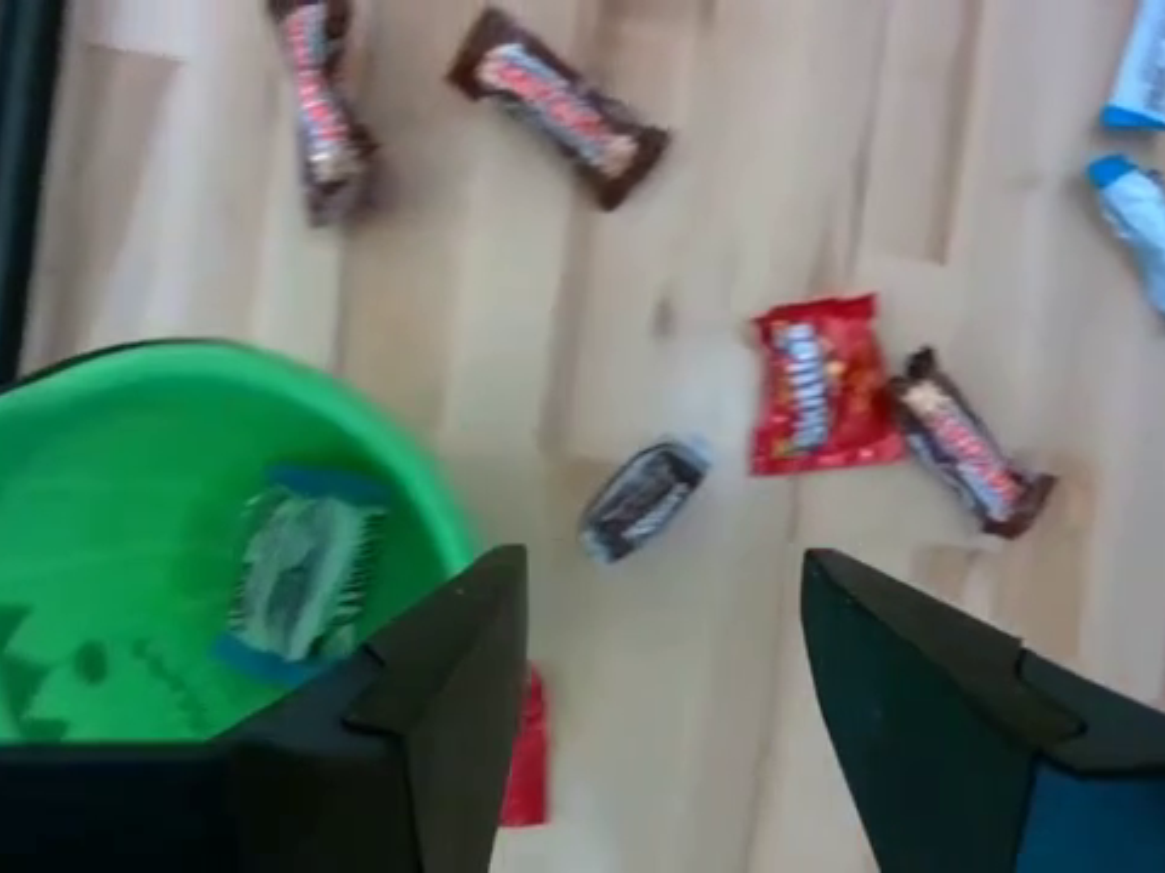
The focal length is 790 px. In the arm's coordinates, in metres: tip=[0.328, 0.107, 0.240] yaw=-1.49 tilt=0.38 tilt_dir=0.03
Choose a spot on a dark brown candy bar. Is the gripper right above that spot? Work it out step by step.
Dark brown candy bar: at (510, 73)
Spot straight below the gripper: (610, 506)
Gap right in the image ≈ -0.043 m
Gap up in the image ≈ 0.180 m
Image right, in the arm's axes = (cos(yaw), sin(yaw)) = (cos(-1.49), sin(-1.49)) = (0.081, -0.997)
Image up, in the arm's axes = (-sin(yaw), cos(yaw)) = (0.997, 0.081)
Move = gap right × image right + gap up × image up = -0.043 × (0.081, -0.997) + 0.180 × (0.997, 0.081) = (0.176, 0.057) m
Target = tip + move = (0.328, 0.107) + (0.176, 0.057) = (0.504, 0.164) m
Distance to move = √(0.176² + 0.057²) = 0.185 m
Lined up (within 0.02 m)? 0.185 ≥ 0.02, so no
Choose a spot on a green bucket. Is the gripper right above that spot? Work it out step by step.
Green bucket: at (69, 546)
Spot straight below the gripper: (610, 506)
Gap right in the image ≈ -0.185 m
Gap up in the image ≈ -0.010 m
Image right, in the arm's axes = (cos(yaw), sin(yaw)) = (cos(-1.49), sin(-1.49)) = (0.081, -0.997)
Image up, in the arm's axes = (-sin(yaw), cos(yaw)) = (0.997, 0.081)
Move = gap right × image right + gap up × image up = -0.185 × (0.081, -0.997) + (-0.010) × (0.997, 0.081) = (-0.025, 0.184) m
Target = tip + move = (0.328, 0.107) + (-0.025, 0.184) = (0.303, 0.291) m
Distance to move = √((-0.025)² + 0.184²) = 0.186 m
Lined up (within 0.02 m)? 0.186 ≥ 0.02, so no
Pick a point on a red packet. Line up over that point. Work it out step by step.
Red packet: at (823, 428)
Spot straight below the gripper: (610, 506)
Gap right in the image ≈ 0.094 m
Gap up in the image ≈ 0.035 m
Image right, in the arm's axes = (cos(yaw), sin(yaw)) = (cos(-1.49), sin(-1.49)) = (0.081, -0.997)
Image up, in the arm's axes = (-sin(yaw), cos(yaw)) = (0.997, 0.081)
Move = gap right × image right + gap up × image up = 0.094 × (0.081, -0.997) + 0.035 × (0.997, 0.081) = (0.043, -0.091) m
Target = tip + move = (0.328, 0.107) + (0.043, -0.091) = (0.371, 0.016) m
Distance to move = √(0.043² + (-0.091)²) = 0.101 m
Already lined up (within 0.02 m)? 0.101 ≥ 0.02, so no
